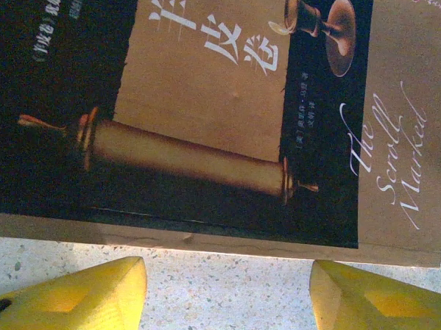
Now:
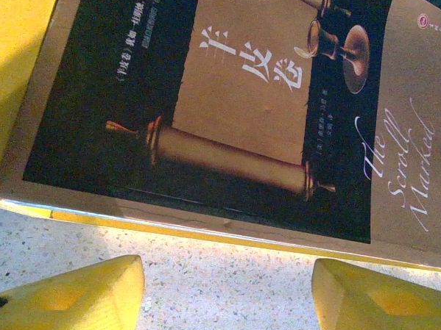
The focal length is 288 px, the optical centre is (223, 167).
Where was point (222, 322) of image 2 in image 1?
[195, 309]
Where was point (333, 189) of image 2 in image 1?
moved
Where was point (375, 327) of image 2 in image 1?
on the gripper
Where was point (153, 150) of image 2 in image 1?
moved
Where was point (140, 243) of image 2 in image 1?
hidden
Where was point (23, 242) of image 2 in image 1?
out of view
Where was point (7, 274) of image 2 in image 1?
out of view
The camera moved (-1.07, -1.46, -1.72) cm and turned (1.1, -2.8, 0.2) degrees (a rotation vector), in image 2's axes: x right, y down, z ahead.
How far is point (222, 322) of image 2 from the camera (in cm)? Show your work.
Same point in image 1: (195, 309)
Lens distortion: small
Without the rotation = (195, 309) rotated by (-1.1, 2.8, -0.2) degrees = (209, 315)
Parallax in x = 209 - 222 = -13 px
Pixels from centre = 209 - 223 = -14 px
Depth = (focal length · move right - pixels from centre · move ahead) / parallax = (288 · (-1.07) - (-14) · (-1.72)) / (-13) = (-308.16 - 24.08) / (-13) = -332.24 / (-13) = 25.6 cm
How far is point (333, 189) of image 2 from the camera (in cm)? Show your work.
Same point in image 1: it moved, so can't triangulate
Depth ≈ 12.7 cm
